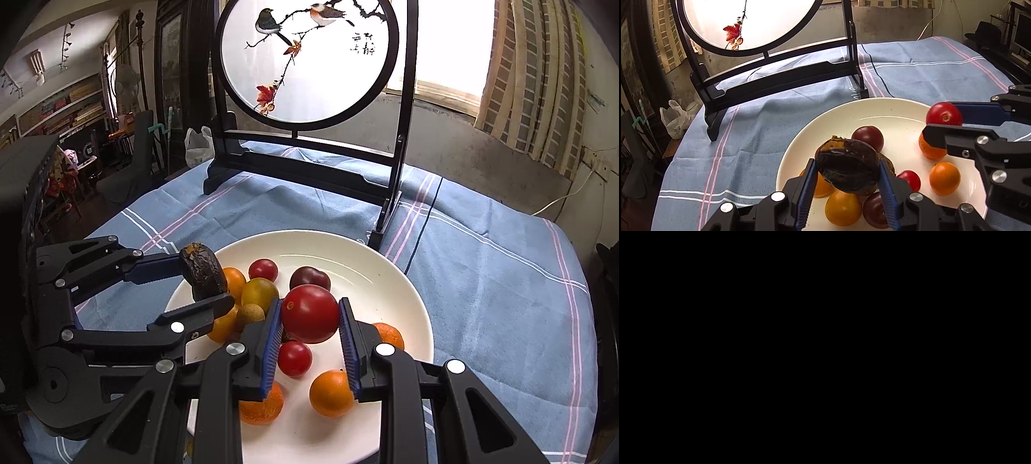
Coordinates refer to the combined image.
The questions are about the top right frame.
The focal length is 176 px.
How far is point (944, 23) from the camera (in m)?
0.912
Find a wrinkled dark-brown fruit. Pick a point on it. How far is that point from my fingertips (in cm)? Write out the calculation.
Where the fingertips would meet: at (845, 166), depth ≈ 13.1 cm
Wrinkled dark-brown fruit: at (849, 170), depth ≈ 9.8 cm
Ahead = object depth − fingertip depth = 9.8 − 13.1 = -3.3 cm
Right of the fingertips ≈ 0.2 cm
Down from the fingertips ≈ -0.6 cm
Total distance = √(ahead² + right² + down²) = √((-3.3)² + 0.2² + (-0.6)²) = 3.4 cm
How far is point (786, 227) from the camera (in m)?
0.063
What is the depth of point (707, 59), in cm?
85.6
